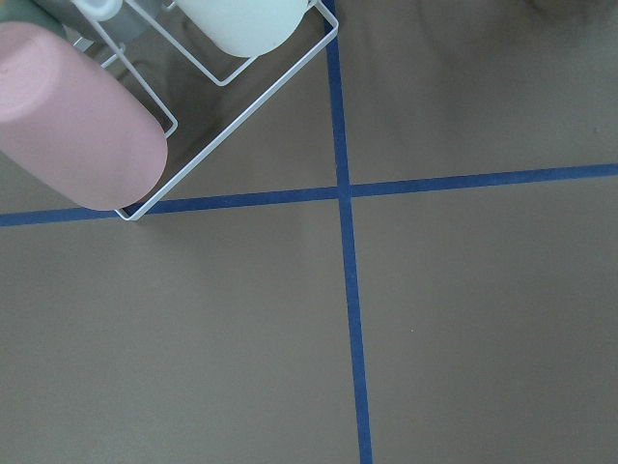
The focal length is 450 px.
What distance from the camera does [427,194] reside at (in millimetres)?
361

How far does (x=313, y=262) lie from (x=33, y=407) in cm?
25.7

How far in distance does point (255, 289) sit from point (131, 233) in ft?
0.36

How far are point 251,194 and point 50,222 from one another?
0.16 metres

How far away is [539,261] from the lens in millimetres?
360

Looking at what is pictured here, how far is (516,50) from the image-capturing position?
359mm

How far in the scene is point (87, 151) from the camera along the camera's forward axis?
0.775 ft

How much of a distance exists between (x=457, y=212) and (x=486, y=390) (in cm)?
14.5

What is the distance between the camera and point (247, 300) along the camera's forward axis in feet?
1.19

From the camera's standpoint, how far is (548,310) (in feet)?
1.18

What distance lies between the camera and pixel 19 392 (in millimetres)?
364

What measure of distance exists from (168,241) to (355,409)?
203mm

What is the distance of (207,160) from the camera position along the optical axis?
36.3 cm

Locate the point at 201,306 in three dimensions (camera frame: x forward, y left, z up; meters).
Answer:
(0.364, 0.087, -0.058)

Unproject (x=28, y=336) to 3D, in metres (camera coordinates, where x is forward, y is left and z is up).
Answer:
(0.364, 0.228, -0.083)

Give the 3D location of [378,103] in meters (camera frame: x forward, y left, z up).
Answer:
(0.360, -0.055, 0.105)

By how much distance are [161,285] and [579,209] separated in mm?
342

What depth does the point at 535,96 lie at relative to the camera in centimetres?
35.9
